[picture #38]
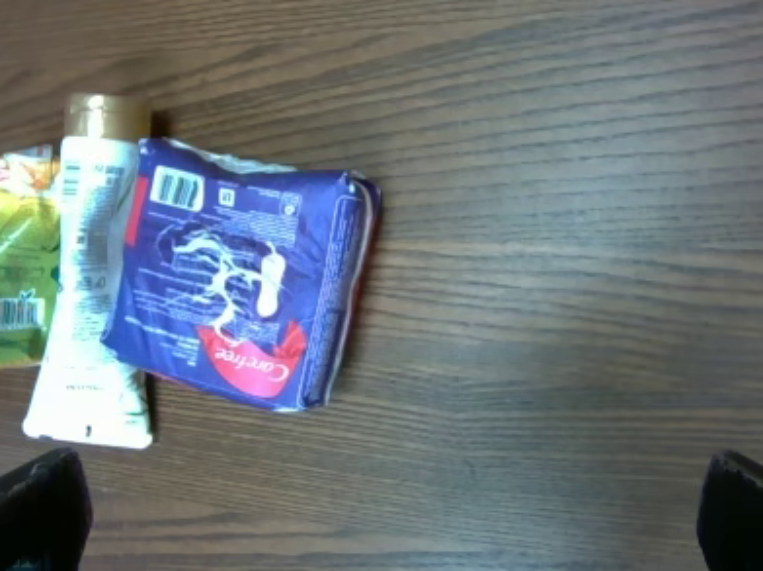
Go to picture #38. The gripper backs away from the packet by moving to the right.
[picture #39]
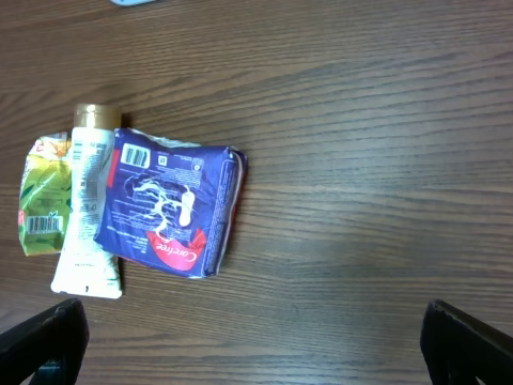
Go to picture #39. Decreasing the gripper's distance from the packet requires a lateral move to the left.
